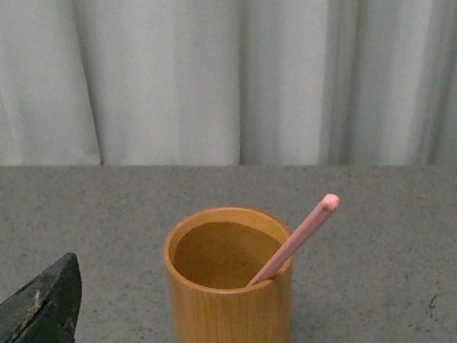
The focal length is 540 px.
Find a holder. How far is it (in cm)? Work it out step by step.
Location: (229, 312)
Edges: (172, 315), (290, 315)
Size in pixels = 290 - 172 = 118 px
Actual size ≈ 7.6 cm
Depth = focal length × actual size / size in pixels = 540 × 7.6 / 118 = 34.8 cm
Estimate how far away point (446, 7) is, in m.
0.587
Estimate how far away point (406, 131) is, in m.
0.657
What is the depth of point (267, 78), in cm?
64.3
